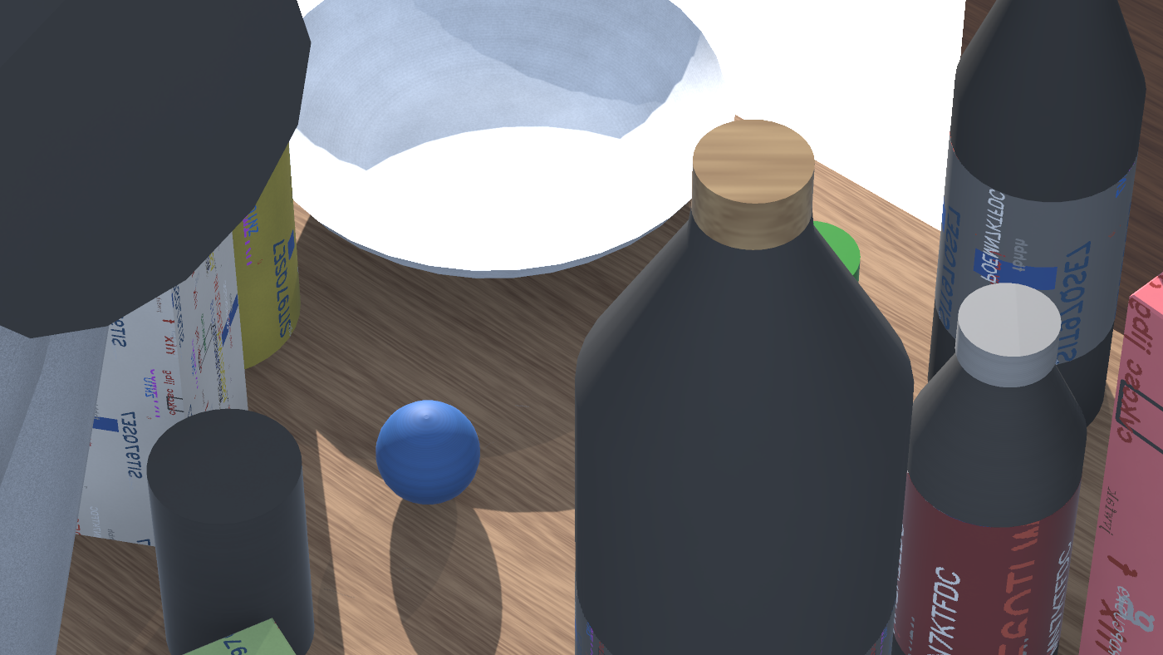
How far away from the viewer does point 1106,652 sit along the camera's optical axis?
4.016 ft

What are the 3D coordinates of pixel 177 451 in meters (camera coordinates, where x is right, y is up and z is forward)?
(-0.124, -0.038, 1.218)

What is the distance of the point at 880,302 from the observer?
137.2 centimetres

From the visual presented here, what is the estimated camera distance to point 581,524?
105.1cm

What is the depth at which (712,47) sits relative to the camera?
141.2 centimetres

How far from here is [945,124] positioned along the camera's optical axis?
106.65 inches

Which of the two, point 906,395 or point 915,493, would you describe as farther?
point 915,493

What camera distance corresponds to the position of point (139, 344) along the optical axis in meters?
1.224

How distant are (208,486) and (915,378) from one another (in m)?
0.268

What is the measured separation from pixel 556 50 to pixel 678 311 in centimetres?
47.0

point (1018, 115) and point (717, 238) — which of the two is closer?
point (717, 238)

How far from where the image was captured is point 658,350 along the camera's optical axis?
995 mm

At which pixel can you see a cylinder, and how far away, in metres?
[230,529], 1.200 metres

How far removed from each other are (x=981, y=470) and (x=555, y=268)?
0.224 m

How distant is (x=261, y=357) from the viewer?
134.3 centimetres

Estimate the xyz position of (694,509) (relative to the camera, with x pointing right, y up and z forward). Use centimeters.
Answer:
(2.8, -4.6, 100.1)

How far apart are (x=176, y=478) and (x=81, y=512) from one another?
0.089 meters

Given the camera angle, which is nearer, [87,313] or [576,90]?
[87,313]
